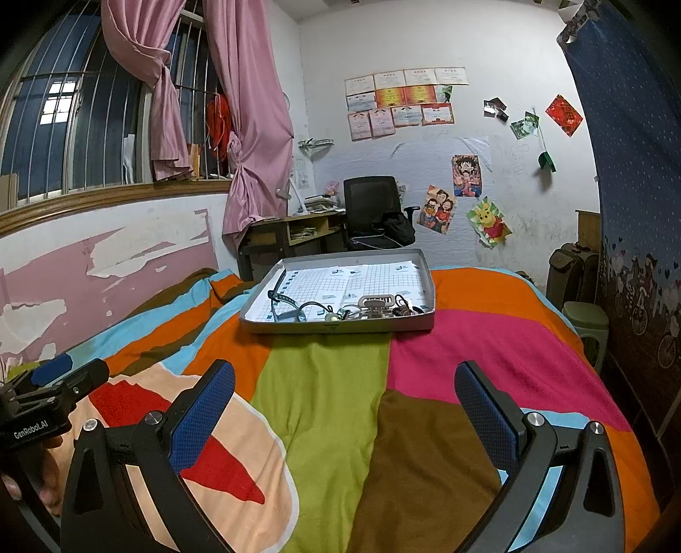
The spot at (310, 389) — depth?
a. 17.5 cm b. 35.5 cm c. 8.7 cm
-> b
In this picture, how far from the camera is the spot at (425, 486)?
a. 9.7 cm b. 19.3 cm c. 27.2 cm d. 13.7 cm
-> b
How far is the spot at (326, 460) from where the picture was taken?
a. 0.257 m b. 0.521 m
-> a
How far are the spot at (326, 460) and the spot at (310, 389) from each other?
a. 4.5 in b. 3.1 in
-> a
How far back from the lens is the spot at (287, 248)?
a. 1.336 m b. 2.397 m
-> a
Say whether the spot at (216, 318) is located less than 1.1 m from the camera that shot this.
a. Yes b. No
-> a
